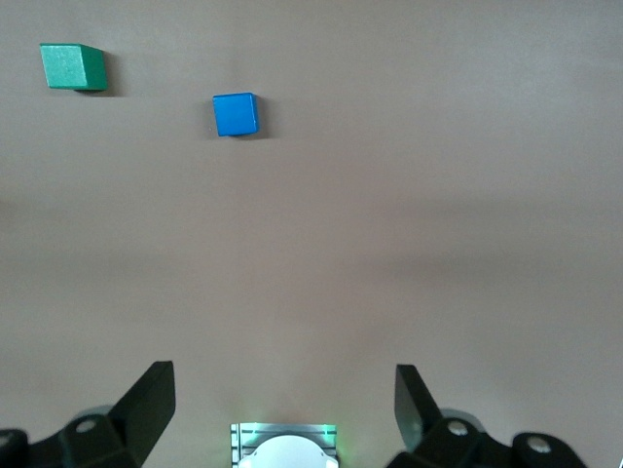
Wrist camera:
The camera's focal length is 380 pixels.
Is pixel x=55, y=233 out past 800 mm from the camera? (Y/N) N
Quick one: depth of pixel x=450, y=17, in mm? 483 mm
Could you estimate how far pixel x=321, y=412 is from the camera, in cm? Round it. 67 cm
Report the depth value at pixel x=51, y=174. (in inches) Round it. 21 in
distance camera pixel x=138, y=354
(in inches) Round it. 25 in
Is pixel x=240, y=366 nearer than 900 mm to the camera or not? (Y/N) Y
